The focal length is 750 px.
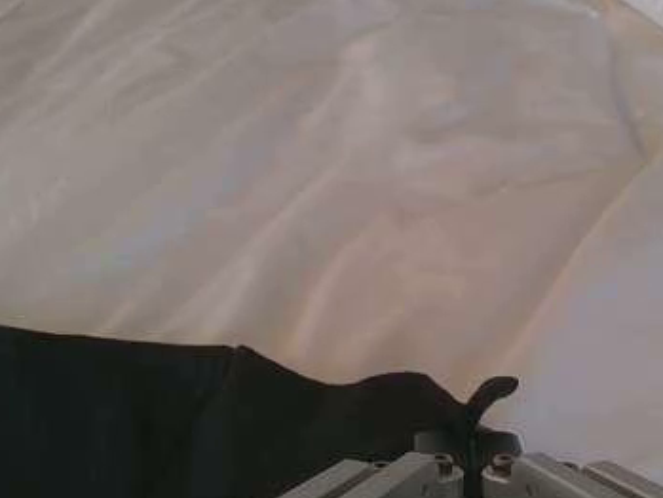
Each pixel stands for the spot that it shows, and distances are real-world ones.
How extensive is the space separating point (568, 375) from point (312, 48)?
1.442 ft

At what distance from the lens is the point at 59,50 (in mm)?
785

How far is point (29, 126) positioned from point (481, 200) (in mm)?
386

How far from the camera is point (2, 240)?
0.447 meters

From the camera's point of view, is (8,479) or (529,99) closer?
(8,479)

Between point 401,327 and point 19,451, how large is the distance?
6.05 inches

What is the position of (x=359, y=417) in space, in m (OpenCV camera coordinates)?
(0.011, 0.061, 0.267)

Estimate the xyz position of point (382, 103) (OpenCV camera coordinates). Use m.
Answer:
(0.036, -0.099, 0.512)

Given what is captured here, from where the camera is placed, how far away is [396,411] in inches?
10.44

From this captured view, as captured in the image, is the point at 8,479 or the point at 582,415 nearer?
the point at 582,415

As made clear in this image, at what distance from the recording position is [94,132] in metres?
0.560

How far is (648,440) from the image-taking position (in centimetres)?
23.4

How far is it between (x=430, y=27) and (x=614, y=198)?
0.315 m

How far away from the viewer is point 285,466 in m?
0.260

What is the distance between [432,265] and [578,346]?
90 mm

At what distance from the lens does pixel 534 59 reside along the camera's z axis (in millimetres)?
532

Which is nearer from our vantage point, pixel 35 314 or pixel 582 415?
pixel 582 415

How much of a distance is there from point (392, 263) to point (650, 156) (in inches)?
6.20

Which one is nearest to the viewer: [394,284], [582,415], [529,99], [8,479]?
[582,415]

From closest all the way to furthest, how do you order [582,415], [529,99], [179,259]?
1. [582,415]
2. [179,259]
3. [529,99]

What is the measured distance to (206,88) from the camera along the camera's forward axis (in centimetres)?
59.2

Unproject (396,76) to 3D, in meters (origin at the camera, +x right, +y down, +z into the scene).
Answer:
(0.048, -0.124, 0.542)

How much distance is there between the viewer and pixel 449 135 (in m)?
0.454
